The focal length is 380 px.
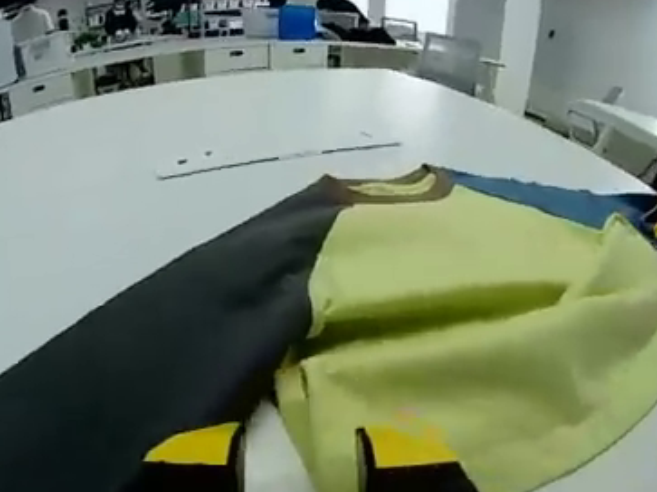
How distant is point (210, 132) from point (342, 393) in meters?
0.408

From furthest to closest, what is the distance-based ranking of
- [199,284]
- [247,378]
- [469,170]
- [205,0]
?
[205,0], [469,170], [199,284], [247,378]

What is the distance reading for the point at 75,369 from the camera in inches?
5.91

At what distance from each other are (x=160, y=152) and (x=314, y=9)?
2.298 meters

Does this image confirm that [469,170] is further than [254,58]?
No

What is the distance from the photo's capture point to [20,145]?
470mm

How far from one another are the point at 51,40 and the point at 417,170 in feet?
7.117

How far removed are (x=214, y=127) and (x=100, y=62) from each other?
1.868m

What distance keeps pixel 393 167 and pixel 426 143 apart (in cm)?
11.1

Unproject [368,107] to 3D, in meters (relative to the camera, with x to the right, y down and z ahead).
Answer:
(0.071, -0.237, 0.624)

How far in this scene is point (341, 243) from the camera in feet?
0.830

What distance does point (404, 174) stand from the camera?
381 mm

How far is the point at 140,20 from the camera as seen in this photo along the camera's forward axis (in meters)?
4.037

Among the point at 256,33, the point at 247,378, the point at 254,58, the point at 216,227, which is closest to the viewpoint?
the point at 247,378

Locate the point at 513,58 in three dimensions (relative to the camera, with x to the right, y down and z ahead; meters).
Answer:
(2.103, -2.114, 3.574)

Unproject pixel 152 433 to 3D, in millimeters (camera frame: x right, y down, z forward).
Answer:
(-69, 74, 127)

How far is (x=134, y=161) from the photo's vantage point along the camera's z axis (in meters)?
0.382

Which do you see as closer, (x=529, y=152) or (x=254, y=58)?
(x=529, y=152)

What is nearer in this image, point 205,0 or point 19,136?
point 19,136

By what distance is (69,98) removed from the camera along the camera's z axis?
1593 millimetres

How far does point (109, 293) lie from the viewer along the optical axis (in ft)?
0.665

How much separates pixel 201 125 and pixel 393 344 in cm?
44.1

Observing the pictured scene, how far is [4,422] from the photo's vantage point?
0.116 m
